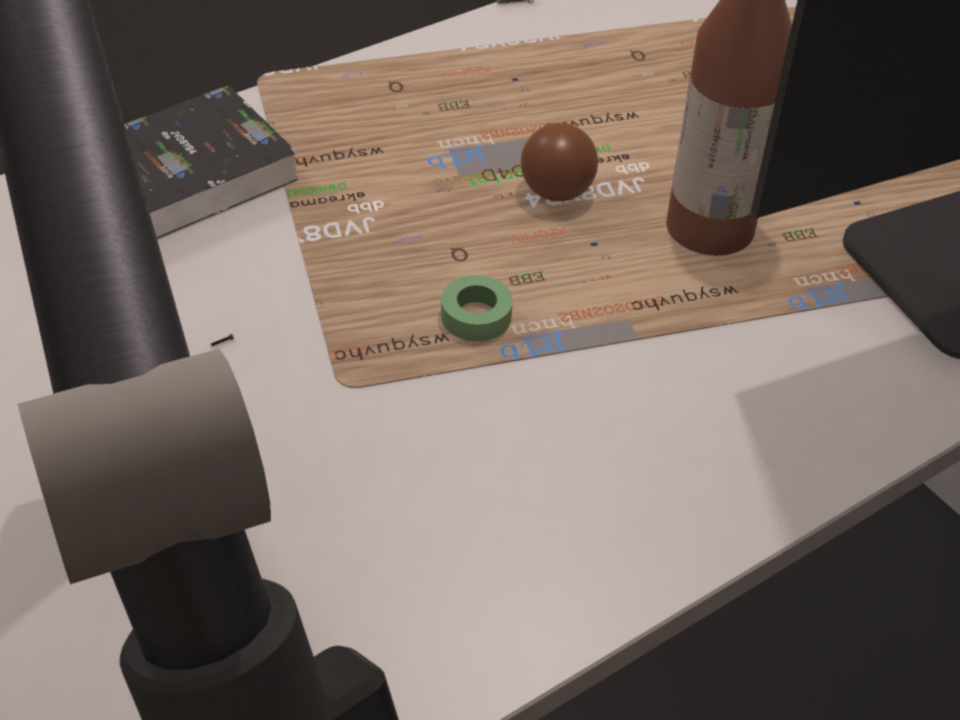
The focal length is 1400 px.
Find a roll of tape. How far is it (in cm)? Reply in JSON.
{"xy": [476, 322], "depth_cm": 108.5}
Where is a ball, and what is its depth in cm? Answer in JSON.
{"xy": [559, 162], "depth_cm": 116.9}
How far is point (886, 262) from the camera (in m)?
1.161
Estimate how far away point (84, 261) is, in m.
0.500
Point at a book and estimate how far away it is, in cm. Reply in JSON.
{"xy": [206, 158], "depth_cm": 119.6}
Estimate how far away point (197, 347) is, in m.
1.086
